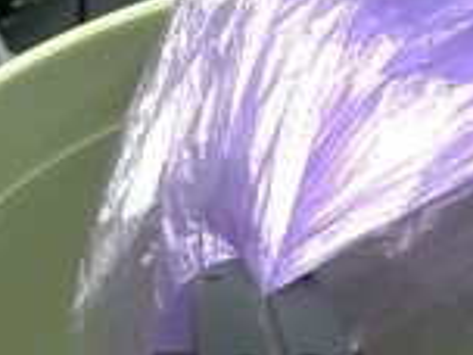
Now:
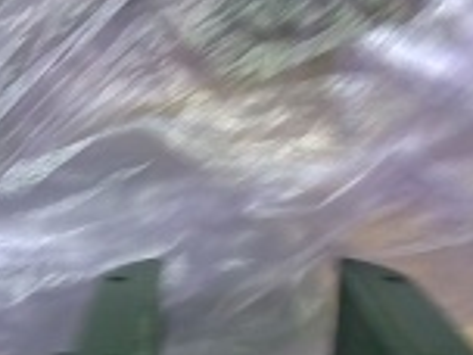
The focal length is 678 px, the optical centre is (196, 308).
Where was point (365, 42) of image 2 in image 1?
out of view
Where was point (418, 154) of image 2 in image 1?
out of view
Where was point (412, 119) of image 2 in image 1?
out of view
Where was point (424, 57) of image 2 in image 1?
out of view
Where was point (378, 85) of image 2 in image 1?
out of view
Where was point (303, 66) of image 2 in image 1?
out of view
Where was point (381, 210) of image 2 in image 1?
out of view
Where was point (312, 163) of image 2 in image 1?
out of view
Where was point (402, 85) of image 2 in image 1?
out of view
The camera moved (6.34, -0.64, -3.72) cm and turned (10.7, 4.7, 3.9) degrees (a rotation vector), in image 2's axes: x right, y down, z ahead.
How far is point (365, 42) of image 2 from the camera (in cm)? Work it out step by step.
Same point in image 1: out of view, so can't triangulate
Estimated depth ≈ 13.7 cm
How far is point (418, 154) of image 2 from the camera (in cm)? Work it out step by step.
Same point in image 1: out of view, so can't triangulate
Estimated depth ≈ 12.0 cm
